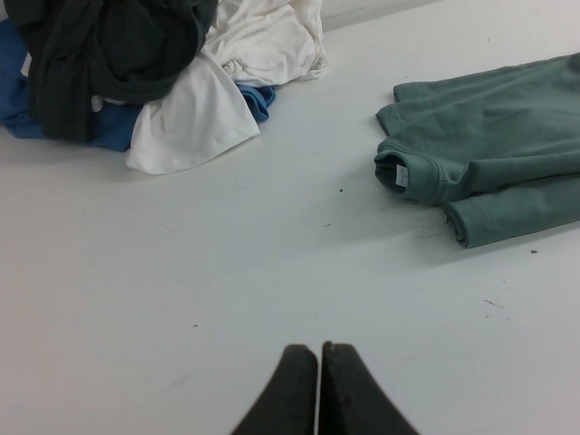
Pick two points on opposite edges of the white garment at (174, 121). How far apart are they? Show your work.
Real size ≈ 12.6 cm
Edges: (131, 145), (237, 87)
Apparent size = √((237 − 131)² + (145 − 87)²) = 121 px
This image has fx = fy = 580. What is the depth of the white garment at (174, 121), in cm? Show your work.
Depth = focal length × real size / apparent size = 580 × 12.6 / 121 = 60.4 cm
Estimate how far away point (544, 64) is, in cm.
61.1
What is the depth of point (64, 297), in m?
0.504
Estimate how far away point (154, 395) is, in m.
0.417
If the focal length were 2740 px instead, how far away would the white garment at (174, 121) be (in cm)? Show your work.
Depth = focal length × real size / apparent size = 2740 × 12.6 / 121 = 285.3 cm
